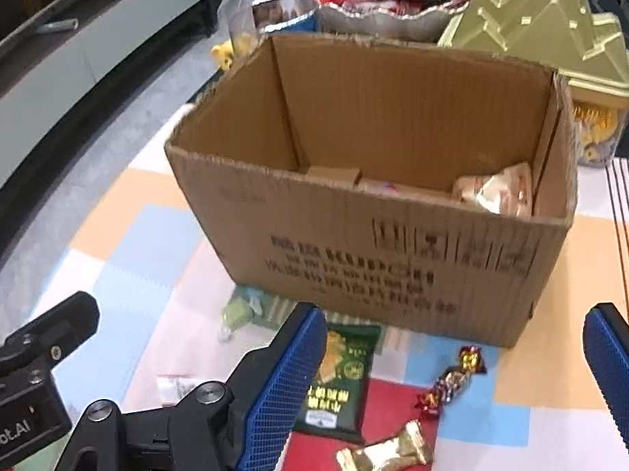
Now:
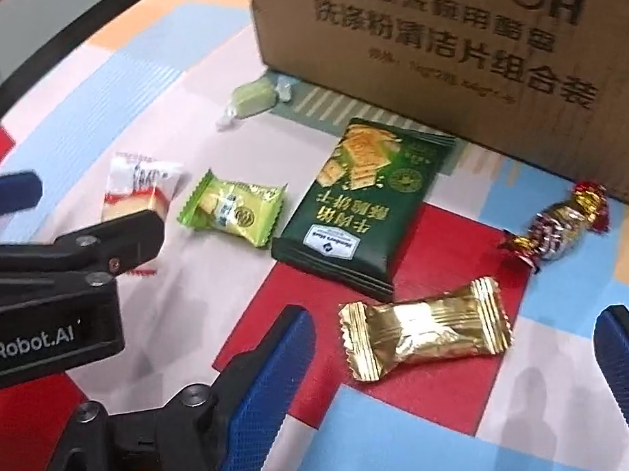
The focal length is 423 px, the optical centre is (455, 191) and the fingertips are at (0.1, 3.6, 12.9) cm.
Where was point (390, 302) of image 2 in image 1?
[363, 445]
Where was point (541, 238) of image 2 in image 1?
[440, 394]
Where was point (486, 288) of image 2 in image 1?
[413, 428]
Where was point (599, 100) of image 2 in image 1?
[459, 310]
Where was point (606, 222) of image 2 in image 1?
[484, 369]
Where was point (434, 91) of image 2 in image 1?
[358, 305]
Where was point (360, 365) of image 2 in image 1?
out of view
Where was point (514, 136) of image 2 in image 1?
[415, 323]
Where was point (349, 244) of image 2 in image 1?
[331, 419]
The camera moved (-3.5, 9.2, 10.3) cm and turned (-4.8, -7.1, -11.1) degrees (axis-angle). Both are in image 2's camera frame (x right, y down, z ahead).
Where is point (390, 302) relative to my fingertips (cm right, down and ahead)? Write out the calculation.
Match in image 1: (363, 445)
Lens distortion: too large to triangulate
Estimated depth ~ 15.4 cm
Right of the camera ~ -2.4 cm
Down from the camera ~ 4.2 cm
Offset = (right, down, depth) - fingertips = (-2.4, 4.2, 15.4) - (0.1, 3.6, 12.9) = (-2.5, 0.6, 2.5) cm
Between the fingers? no
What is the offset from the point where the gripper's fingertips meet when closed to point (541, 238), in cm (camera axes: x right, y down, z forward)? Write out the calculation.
Match in image 1: (440, 394)
Lens distortion: too large to triangulate
Estimated depth ~ 16.3 cm
Right of the camera = (x - centre x) * depth / focal length = (541 - 455) * 16.3 / 423 = 3.3 cm
Down from the camera = (y - centre y) * depth / focal length = (238 - 191) * 16.3 / 423 = 1.8 cm
Offset = (right, down, depth) - fingertips = (3.3, 1.8, 16.3) - (0.1, 3.6, 12.9) = (3.2, -1.8, 3.4) cm
Between the fingers? no
